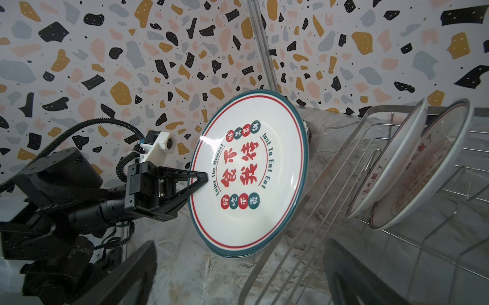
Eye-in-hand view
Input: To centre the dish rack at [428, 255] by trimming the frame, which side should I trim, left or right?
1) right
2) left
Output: 2) left
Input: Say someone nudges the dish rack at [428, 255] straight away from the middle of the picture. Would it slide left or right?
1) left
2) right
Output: 2) right
